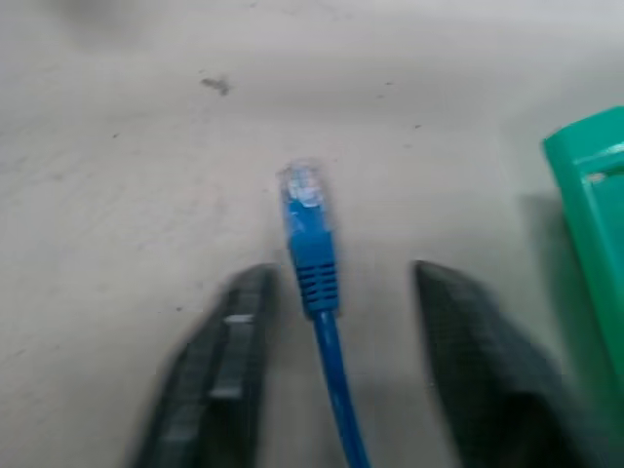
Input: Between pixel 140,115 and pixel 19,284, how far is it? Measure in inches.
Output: 2.3 inches
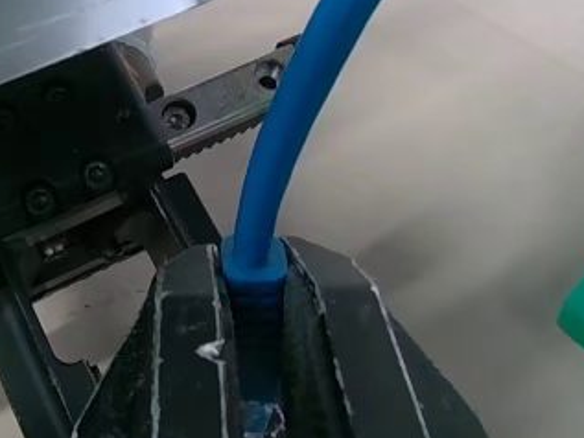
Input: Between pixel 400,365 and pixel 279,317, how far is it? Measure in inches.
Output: 0.8 inches
